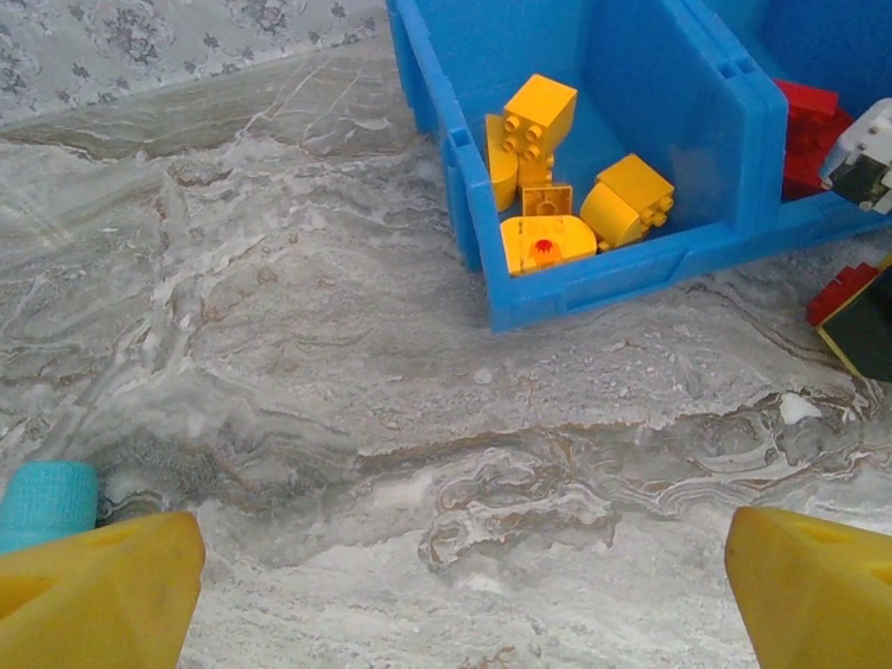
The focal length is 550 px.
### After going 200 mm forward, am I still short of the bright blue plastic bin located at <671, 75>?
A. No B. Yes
B

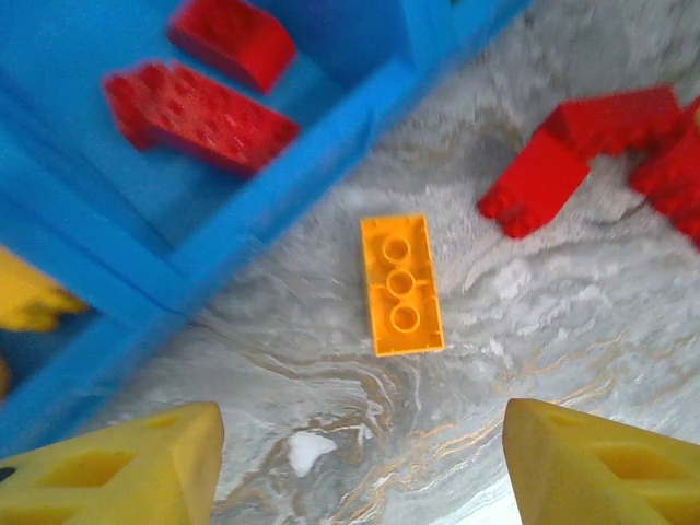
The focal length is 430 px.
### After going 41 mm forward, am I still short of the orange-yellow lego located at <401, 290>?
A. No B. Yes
B

